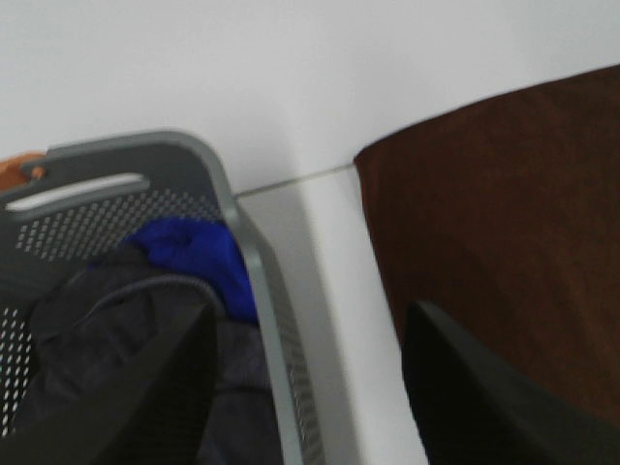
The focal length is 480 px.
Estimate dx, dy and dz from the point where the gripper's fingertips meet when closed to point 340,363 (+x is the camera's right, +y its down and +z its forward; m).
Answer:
(0.029, 0.105, 0.309)

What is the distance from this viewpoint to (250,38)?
57.8 cm

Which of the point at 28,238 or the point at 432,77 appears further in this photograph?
the point at 432,77

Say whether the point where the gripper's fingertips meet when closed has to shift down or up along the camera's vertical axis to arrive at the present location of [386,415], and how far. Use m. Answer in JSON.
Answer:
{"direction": "down", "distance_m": 0.141}

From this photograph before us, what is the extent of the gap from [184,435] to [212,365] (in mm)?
23

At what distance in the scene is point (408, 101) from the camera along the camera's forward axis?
1.681ft

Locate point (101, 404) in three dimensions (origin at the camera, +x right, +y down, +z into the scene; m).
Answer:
(-0.032, 0.030, 0.074)

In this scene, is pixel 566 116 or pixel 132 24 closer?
pixel 566 116

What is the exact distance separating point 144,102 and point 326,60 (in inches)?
8.67

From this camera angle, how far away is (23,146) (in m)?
0.577

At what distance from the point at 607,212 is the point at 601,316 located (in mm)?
95

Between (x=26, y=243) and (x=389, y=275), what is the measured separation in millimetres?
310

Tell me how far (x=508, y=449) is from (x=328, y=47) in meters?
0.535

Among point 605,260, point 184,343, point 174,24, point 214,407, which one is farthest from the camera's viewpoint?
point 174,24

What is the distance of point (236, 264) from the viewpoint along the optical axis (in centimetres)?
40.9

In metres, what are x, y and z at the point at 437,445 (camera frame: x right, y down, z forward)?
(0.026, 0.048, 0.099)

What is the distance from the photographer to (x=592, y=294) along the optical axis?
1.356 feet

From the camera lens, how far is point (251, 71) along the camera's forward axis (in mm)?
559

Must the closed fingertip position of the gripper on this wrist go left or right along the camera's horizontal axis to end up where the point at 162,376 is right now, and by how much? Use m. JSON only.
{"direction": "left", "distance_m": 0.025}

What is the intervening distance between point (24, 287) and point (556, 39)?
0.582m

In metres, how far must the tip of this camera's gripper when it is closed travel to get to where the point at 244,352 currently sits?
0.260

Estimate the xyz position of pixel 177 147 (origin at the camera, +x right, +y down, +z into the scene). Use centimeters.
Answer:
(-8.7, -4.2, 32.0)

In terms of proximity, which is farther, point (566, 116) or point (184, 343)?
point (566, 116)

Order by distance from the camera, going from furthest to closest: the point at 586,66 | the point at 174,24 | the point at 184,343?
the point at 174,24 > the point at 586,66 > the point at 184,343

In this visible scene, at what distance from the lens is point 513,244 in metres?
0.439

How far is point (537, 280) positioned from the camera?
1.394 ft

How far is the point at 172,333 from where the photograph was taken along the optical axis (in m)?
0.099
